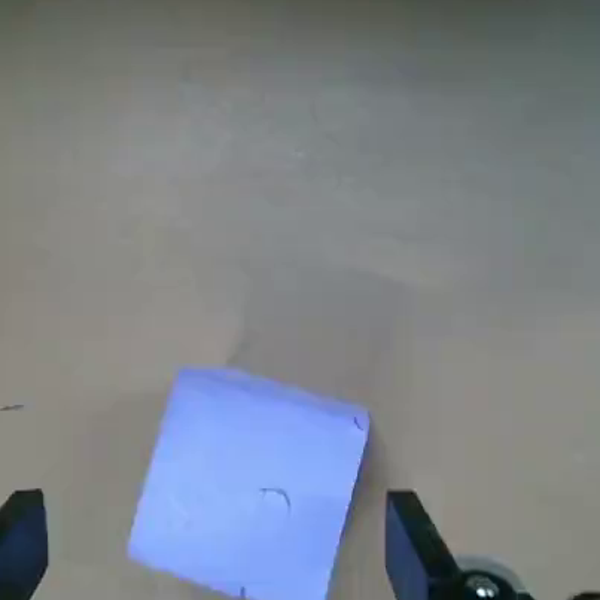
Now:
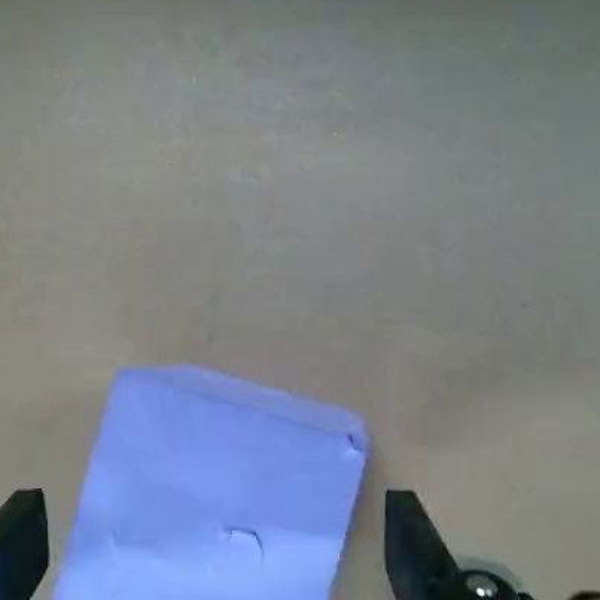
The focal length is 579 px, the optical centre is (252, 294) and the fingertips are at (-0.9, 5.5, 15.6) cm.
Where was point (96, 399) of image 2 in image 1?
[157, 396]
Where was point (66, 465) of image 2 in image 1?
[132, 448]
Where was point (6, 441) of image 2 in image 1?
[78, 432]
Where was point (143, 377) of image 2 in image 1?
[199, 376]
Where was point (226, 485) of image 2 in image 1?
[261, 456]
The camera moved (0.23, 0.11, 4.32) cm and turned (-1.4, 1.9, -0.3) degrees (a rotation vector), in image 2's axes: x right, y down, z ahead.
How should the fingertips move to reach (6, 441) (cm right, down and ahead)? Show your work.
In image 1: (78, 432)
Lens distortion: small
Corrected for the turn = (78, 432) rotated by (1.4, -1.9, 0.3) degrees = (57, 418)
Disparity in x = 57 - 6 = 51 px
Pixels from centre = 57 - 252 = -195 px
Depth = (focal length * move right - pixels from centre * move ahead) / disparity = (579 * 0.23 - (-195) * 4.32) / 51 = (133.17 - (-842.4)) / 51 = 975.57 / 51 = 19.1 cm
Right of the camera = (x - centre x) * depth / focal length = (6 - 252) * 19.1 / 579 = -8.1 cm
Down from the camera = (y - centre y) * depth / focal length = (441 - 294) * 19.1 / 579 = 4.8 cm
Offset = (right, down, depth) - fingertips = (-8.1, 4.8, 19.1) - (-0.9, 5.5, 15.6) = (-7.2, -0.7, 3.5) cm
Would the fingertips close on that exact spot? no
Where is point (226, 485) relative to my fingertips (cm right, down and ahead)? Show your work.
In image 1: (261, 456)
Lens distortion: small
Corrected for the turn = (261, 456) rotated by (1.4, -1.9, 0.3) degrees = (241, 441)
Disparity in y = 441 - 485 = -44 px
Pixels from centre = 441 - 294 = 147 px
Depth = (focal length * move down - pixels from centre * move ahead) / disparity = (579 * 0.11 - 147 * 4.32) / (-44) = (63.69 - 635.04) / (-44) = -571.35 / (-44) = 13.0 cm
Right of the camera = (x - centre x) * depth / focal length = (226 - 252) * 13.0 / 579 = -0.6 cm
Down from the camera = (y - centre y) * depth / focal length = (485 - 294) * 13.0 / 579 = 4.3 cm
Offset = (right, down, depth) - fingertips = (-0.6, 4.3, 13.0) - (-0.9, 5.5, 15.6) = (0.3, -1.2, -2.6) cm
Would the fingertips close on that exact spot? maybe
